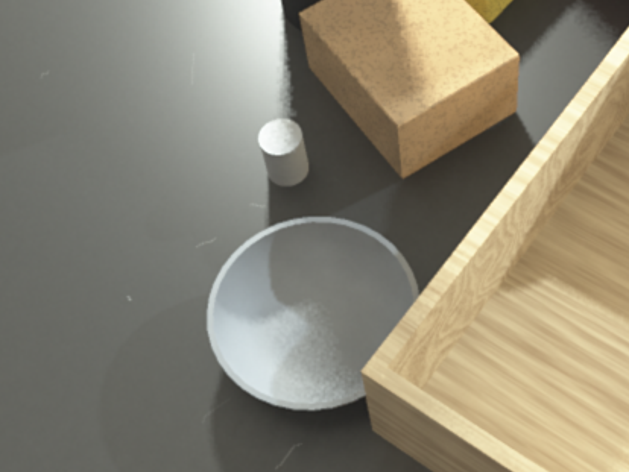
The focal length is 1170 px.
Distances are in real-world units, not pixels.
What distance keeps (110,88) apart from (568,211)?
275 mm

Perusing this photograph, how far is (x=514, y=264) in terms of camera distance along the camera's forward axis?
0.597 metres

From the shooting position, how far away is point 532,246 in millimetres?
603

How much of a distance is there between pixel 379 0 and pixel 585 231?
0.165 m

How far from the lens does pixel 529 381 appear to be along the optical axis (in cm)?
56.7

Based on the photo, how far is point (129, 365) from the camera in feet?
1.964

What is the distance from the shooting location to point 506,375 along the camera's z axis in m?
0.570

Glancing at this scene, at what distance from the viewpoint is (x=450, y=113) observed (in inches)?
24.09

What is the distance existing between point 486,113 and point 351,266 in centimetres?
11.4

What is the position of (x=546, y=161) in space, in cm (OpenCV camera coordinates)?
(10.7, -3.5, 55.0)

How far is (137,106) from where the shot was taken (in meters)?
0.682

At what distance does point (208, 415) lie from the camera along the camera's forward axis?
580 millimetres

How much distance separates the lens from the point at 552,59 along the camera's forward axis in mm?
664

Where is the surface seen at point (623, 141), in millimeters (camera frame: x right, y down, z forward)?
(163, -50, 628)

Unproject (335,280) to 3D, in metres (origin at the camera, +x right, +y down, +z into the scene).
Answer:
(0.010, 0.023, 0.605)
